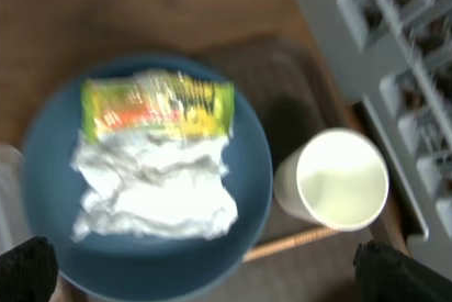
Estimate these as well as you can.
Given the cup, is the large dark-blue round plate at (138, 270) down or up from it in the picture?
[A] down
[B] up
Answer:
A
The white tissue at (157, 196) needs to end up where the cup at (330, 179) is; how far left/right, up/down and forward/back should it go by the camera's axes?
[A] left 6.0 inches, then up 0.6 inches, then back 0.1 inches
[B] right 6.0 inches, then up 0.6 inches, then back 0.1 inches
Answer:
B
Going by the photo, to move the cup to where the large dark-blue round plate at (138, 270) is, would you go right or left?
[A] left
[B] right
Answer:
A
